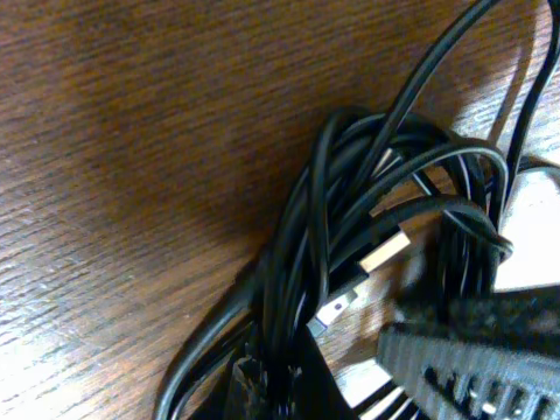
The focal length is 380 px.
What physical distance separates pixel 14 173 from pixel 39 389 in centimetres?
5.2

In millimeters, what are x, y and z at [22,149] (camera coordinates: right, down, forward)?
(-44, -10, 65)

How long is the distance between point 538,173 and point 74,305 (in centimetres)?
14.2

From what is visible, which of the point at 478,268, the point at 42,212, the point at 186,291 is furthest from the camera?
the point at 478,268

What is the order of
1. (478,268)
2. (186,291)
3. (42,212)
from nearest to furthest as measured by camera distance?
1. (42,212)
2. (186,291)
3. (478,268)

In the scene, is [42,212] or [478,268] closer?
[42,212]

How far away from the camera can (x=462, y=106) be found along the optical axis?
0.325 ft

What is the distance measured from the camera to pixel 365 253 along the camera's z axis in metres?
0.09

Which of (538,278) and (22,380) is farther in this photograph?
(538,278)

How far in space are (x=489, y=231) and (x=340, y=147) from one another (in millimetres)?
54

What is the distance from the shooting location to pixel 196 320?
0.314 ft

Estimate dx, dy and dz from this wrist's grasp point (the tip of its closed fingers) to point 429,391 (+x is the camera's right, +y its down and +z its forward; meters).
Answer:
(0.041, 0.016, 0.008)

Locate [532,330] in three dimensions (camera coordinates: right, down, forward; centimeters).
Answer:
(7.0, 3.4, 10.3)

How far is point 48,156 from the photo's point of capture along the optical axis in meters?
0.07

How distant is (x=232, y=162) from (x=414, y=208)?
0.04m

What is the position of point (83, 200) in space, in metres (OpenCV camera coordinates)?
(-0.037, -0.002, 0.072)

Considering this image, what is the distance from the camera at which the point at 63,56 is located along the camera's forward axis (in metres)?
0.06

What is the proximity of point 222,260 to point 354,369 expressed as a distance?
0.239 ft

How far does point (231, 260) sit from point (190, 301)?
0.01 meters

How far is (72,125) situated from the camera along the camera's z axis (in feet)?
0.22

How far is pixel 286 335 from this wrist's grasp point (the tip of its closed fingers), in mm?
15

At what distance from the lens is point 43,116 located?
0.06m

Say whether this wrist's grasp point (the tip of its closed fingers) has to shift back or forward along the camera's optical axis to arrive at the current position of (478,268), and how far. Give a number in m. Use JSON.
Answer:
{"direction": "forward", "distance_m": 0.021}

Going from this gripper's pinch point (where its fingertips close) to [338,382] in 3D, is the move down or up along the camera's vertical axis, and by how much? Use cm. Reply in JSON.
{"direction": "down", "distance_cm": 2.7}

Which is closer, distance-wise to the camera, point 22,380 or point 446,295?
point 22,380

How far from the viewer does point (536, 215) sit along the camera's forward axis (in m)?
0.14

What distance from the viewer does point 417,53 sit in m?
0.09
